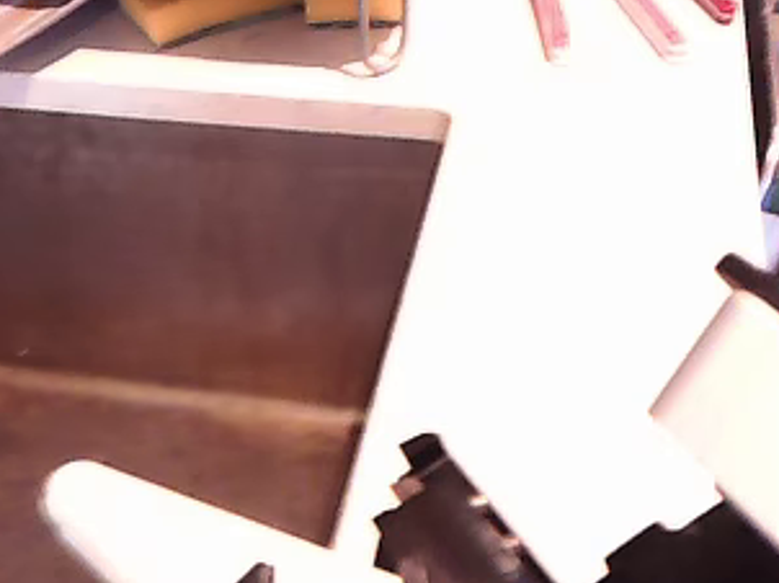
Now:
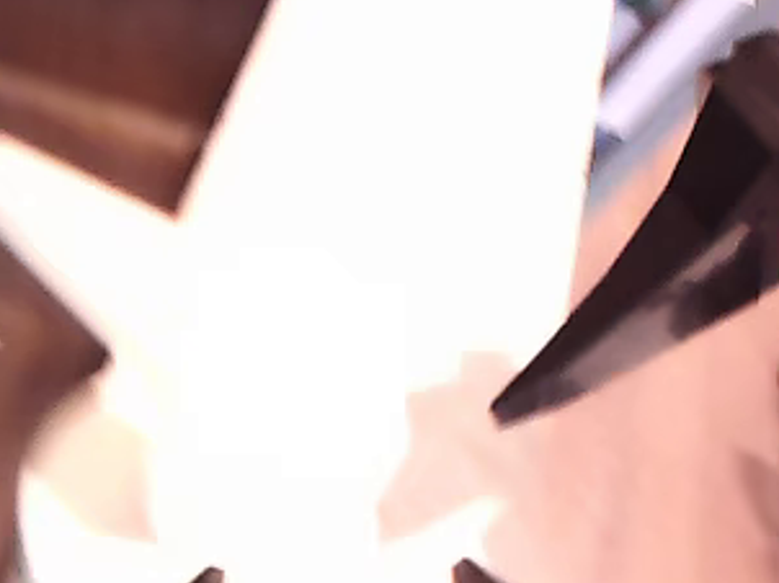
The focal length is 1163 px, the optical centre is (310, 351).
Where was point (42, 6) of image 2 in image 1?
[191, 318]
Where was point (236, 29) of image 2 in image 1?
[378, 305]
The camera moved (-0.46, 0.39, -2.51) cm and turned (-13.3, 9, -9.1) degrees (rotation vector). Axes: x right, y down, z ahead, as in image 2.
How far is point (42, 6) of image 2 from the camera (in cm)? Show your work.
Match in image 1: (191, 318)
Lens distortion: small
Without the rotation = (191, 318) rotated by (13.3, -9, 9.1) degrees = (23, 1)
Disparity in x = 23 - 42 = -19 px
Pixels from centre = 23 - 310 = -287 px
Depth = (focal length · move right - pixels from centre · move ahead) / disparity = (1163 · (-0.46) - (-287) · (-2.51)) / (-19) = (-534.98 - 720.37) / (-19) = -1255.35 / (-19) = 66.1 cm
